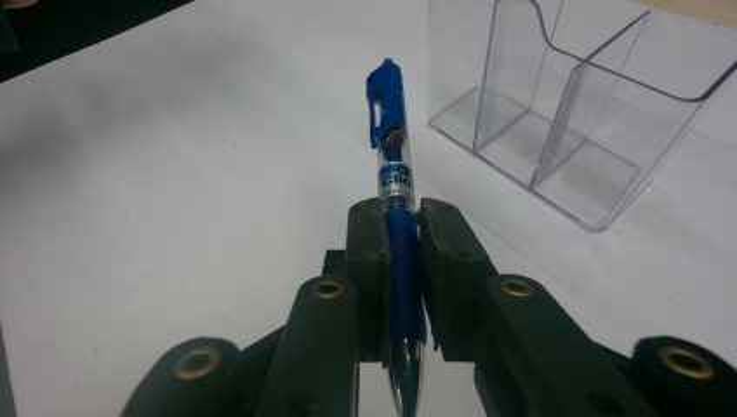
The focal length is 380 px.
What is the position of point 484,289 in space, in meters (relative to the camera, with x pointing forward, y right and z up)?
(0.069, 0.021, -0.015)

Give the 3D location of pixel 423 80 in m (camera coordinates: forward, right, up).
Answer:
(0.286, 0.042, 0.096)

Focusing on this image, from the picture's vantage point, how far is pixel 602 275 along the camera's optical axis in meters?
0.183

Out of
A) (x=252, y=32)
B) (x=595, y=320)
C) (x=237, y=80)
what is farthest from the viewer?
(x=252, y=32)

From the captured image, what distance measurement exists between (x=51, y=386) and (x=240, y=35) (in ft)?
1.010

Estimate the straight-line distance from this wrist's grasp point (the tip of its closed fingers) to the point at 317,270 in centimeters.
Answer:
10.1

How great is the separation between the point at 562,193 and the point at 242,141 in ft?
0.687

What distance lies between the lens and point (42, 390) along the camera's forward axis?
183 mm

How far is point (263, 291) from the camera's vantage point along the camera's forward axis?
0.656 ft

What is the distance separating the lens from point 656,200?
20.3 centimetres

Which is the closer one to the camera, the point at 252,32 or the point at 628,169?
the point at 628,169

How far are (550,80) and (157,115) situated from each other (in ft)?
0.932

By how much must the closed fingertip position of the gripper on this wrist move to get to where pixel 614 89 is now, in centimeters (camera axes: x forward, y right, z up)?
(2.9, 8.4, 5.1)

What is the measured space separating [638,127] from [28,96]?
0.458m

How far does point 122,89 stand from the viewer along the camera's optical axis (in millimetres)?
328

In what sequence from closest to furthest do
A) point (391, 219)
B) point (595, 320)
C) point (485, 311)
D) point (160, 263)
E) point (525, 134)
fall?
point (485, 311), point (391, 219), point (595, 320), point (525, 134), point (160, 263)

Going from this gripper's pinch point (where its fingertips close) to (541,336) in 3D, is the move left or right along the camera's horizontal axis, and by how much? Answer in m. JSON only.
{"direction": "right", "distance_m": 0.017}

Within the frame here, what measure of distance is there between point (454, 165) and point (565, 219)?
6.9 cm

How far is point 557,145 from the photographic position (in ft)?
0.586

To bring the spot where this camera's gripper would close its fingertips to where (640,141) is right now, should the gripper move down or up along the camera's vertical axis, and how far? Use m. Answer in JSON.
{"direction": "up", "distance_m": 0.032}

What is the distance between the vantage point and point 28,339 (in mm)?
200

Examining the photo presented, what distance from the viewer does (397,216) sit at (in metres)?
0.094

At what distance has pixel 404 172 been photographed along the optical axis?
0.106m

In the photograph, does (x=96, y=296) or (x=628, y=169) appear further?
(x=96, y=296)

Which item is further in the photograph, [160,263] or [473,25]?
[160,263]

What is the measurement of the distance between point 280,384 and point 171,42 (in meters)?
0.408

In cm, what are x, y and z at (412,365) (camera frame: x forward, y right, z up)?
(7.8, 0.9, -3.3)
